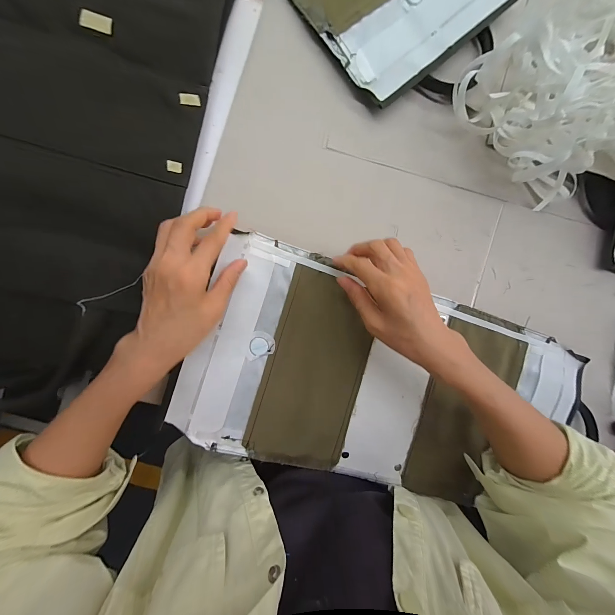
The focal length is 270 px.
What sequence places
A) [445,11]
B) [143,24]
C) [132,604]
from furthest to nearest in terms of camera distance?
[445,11], [143,24], [132,604]

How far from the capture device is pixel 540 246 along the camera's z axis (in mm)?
374

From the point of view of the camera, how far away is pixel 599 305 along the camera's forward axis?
403 millimetres

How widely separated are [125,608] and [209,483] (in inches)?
4.24

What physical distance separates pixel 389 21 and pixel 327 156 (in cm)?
17.1

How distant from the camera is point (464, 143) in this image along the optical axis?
34.2 centimetres

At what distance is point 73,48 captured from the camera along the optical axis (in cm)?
27.3

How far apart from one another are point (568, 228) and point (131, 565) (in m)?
0.609

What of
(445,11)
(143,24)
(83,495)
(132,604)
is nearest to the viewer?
(132,604)

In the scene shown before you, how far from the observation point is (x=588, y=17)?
12.73 inches

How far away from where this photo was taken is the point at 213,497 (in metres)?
0.268

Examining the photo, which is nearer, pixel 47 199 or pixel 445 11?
pixel 47 199

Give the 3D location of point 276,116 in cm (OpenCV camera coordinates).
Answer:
(-3.5, -22.1, 31.5)

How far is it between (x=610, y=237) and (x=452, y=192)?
0.242 meters

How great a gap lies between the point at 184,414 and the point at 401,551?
0.239m

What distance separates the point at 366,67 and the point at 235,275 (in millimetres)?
286

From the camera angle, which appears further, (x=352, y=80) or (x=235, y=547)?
(x=352, y=80)

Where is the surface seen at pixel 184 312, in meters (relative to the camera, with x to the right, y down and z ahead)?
(-0.104, 0.004, 0.232)

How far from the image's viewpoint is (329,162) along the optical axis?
1.089 feet

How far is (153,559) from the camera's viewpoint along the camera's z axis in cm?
23.6

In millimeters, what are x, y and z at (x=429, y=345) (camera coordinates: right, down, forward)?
(109, 34, 244)

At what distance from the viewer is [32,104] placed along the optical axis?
0.261 metres

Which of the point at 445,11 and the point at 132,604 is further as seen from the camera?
the point at 445,11
